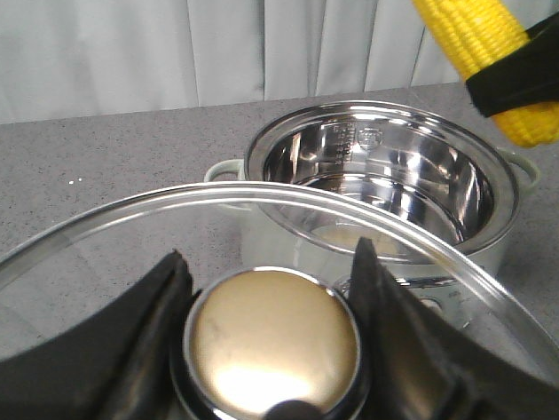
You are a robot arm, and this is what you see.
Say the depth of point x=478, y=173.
~399 millimetres
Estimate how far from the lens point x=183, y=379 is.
~91 millimetres
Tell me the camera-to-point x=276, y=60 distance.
~714 millimetres
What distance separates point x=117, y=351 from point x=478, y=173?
~391 millimetres
